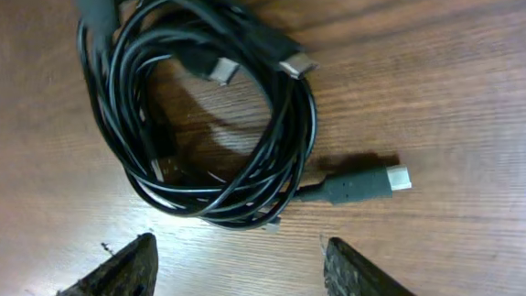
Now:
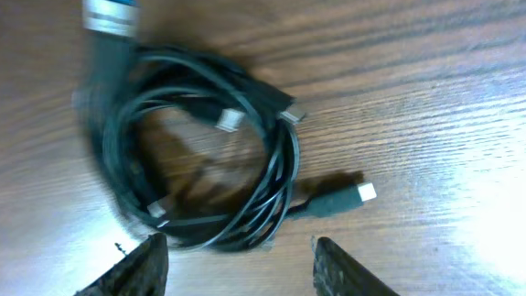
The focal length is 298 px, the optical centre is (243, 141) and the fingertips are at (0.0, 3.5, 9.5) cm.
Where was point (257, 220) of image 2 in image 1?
[262, 194]
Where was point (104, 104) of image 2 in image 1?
[98, 49]
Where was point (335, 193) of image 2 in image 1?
[357, 175]
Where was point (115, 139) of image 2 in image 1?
[112, 90]
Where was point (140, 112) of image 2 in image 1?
[145, 62]
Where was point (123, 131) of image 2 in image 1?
[126, 83]
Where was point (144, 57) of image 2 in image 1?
out of view
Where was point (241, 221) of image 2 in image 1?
[244, 193]
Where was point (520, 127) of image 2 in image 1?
out of view
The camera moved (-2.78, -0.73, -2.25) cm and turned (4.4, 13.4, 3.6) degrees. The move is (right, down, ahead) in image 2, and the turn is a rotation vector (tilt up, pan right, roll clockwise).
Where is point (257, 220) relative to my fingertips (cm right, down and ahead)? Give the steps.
Same point in image 1: (262, 194)
Lens distortion: small
Corrected for the turn = (262, 194) rotated by (-4.4, -13.4, -3.6) degrees = (196, 220)
Parallax in x = 196 - 257 = -61 px
Pixels from centre = 196 - 243 = -47 px
Depth = (focal length × move right - pixels from centre × move ahead) / parallax = (298 × (-2.78) - (-47) × (-2.25)) / (-61) = (-828.44 - 105.75) / (-61) = -934.19 / (-61) = 15.3 cm
Right of the camera = (x - centre x) × depth / focal length = (257 - 243) × 15.3 / 298 = 0.7 cm
Down from the camera = (y - centre y) × depth / focal length = (220 - 141) × 15.3 / 298 = 4.1 cm
From the fingertips = (right, down, depth) - fingertips = (0.7, 4.1, 15.3) - (0.0, 3.5, 9.5) = (0.7, 0.6, 5.8) cm
If I closed now, would that point be between the fingertips? no
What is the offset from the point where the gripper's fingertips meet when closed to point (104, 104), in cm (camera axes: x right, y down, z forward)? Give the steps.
Same point in image 1: (98, 49)
Lens distortion: small
Corrected for the turn = (98, 49) rotated by (-4.4, -13.4, -3.6) degrees = (-3, 74)
Parallax in x = -3 - 104 = -107 px
Pixels from centre = -3 - 243 = -246 px
Depth = (focal length × move right - pixels from centre × move ahead) / parallax = (298 × (-2.78) - (-246) × (-2.25)) / (-107) = (-828.44 - 553.5) / (-107) = -1381.94 / (-107) = 12.9 cm
Right of the camera = (x - centre x) × depth / focal length = (104 - 243) × 12.9 / 298 = -6.0 cm
Down from the camera = (y - centre y) × depth / focal length = (104 - 141) × 12.9 / 298 = -1.6 cm
From the fingertips = (right, down, depth) - fingertips = (-6.0, -1.6, 12.9) - (0.0, 3.5, 9.5) = (-6.0, -5.1, 3.4) cm
If I closed now, would that point be between the fingertips? no
